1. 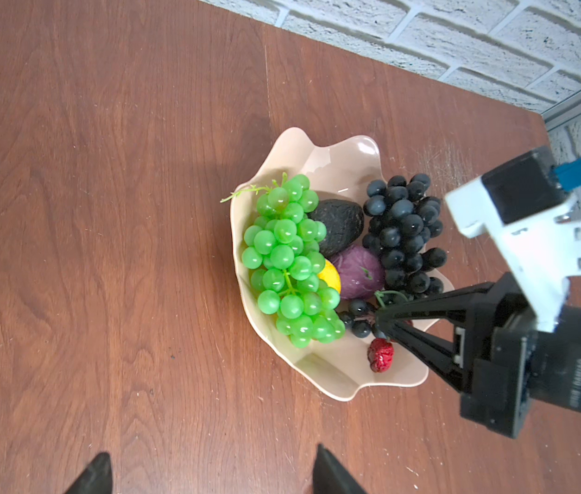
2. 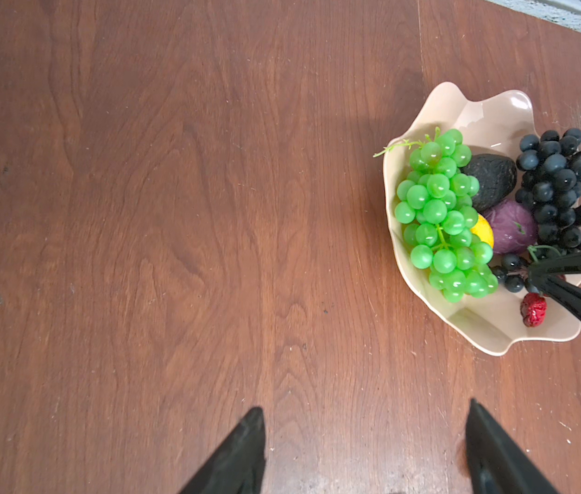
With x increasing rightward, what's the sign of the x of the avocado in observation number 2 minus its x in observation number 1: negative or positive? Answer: positive
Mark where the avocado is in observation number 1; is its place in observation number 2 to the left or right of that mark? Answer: right
